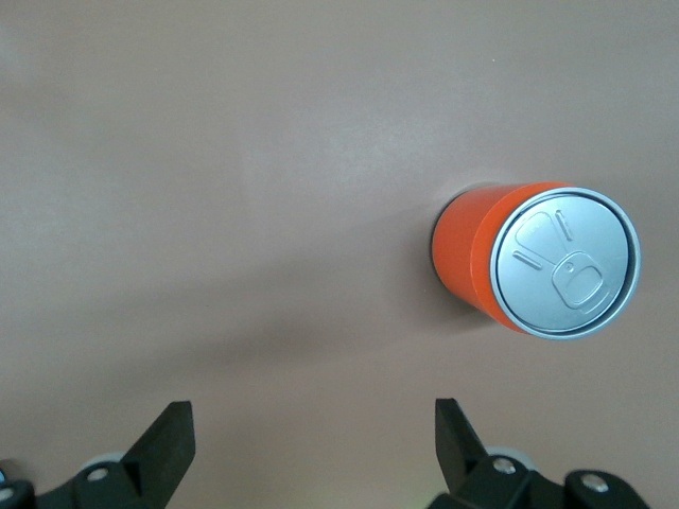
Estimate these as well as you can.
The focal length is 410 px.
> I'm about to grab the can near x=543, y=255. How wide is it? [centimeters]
16.4
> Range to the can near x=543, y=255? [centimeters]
43.6
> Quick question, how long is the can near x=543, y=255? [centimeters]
25.5
